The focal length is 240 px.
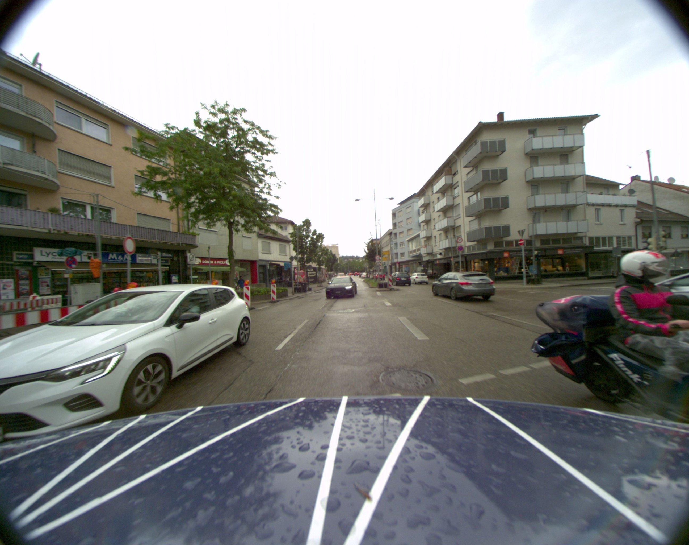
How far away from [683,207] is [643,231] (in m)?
11.1

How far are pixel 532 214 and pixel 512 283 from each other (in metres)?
7.27

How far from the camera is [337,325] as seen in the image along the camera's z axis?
7.71 meters

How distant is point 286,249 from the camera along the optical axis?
36069 mm

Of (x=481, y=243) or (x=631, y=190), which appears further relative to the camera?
(x=631, y=190)

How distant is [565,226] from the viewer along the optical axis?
77.3 feet

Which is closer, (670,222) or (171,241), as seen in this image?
(171,241)

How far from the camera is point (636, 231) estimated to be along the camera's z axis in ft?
88.8

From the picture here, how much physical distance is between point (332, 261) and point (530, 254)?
3637cm

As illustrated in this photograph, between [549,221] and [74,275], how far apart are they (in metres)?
37.5

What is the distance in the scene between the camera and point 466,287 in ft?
36.9

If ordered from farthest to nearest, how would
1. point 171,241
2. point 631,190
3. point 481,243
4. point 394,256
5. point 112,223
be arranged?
1. point 394,256
2. point 631,190
3. point 481,243
4. point 171,241
5. point 112,223

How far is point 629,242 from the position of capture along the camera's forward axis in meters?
27.2

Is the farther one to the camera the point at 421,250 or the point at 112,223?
the point at 421,250

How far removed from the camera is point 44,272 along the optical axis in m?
13.2

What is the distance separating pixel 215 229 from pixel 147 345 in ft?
77.0

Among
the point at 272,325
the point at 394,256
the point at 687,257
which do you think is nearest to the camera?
the point at 272,325

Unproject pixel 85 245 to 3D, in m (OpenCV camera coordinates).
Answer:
(-15.64, -1.80, 14.54)

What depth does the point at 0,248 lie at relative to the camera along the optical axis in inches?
458

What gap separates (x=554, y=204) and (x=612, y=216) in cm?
849

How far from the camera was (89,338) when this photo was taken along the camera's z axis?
2.90 m

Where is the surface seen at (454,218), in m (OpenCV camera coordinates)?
(14.27, -7.41, 31.88)

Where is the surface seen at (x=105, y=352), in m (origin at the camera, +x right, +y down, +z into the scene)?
(-2.65, 0.85, 2.66)
